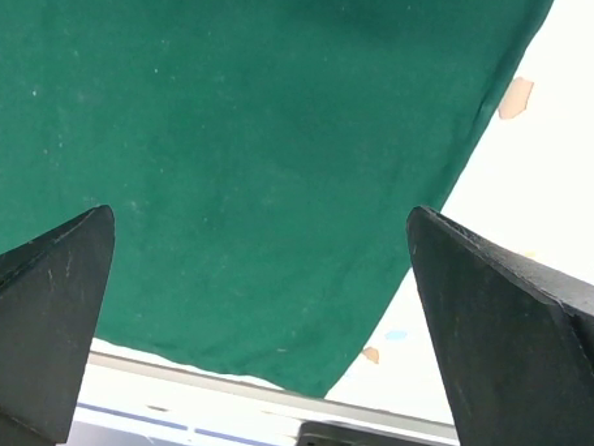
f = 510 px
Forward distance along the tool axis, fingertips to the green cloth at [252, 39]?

Estimated 7.9cm.

